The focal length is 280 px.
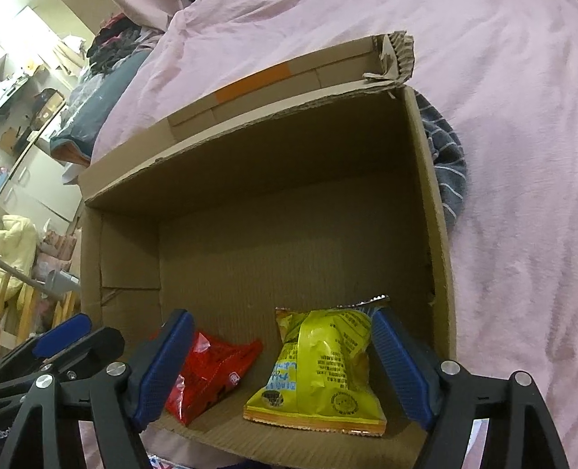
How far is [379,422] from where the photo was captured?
0.119 metres

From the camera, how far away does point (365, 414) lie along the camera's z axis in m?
0.123

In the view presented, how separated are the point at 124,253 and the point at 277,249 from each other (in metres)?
0.160

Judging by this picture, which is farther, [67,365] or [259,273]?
[259,273]

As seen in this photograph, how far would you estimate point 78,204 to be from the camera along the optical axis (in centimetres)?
207.4

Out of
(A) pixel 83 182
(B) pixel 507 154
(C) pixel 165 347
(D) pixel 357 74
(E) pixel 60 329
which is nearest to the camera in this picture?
(C) pixel 165 347

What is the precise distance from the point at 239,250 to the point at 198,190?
6.6 cm

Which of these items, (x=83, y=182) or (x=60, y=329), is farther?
(x=83, y=182)

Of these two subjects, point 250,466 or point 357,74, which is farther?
point 357,74

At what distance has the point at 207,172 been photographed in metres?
0.188

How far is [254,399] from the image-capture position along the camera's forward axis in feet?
0.508

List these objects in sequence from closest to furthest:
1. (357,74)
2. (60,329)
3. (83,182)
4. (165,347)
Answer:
(165,347), (60,329), (83,182), (357,74)

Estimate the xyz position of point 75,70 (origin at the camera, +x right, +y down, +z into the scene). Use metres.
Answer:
(-2.138, -1.677, 1.804)

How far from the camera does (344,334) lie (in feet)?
0.514

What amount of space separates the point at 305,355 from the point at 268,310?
0.267 feet

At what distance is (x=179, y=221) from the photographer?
11.31 inches

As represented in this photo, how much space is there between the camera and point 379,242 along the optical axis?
19.9cm

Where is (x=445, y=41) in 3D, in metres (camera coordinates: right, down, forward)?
(0.236, -0.290, 0.292)

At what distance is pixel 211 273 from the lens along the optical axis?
0.260 m

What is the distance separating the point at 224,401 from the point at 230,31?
0.853 m

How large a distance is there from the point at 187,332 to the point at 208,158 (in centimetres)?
11.1

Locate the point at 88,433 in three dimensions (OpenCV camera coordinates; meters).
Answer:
(-0.276, 0.276, 0.232)

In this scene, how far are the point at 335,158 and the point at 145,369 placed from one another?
165mm
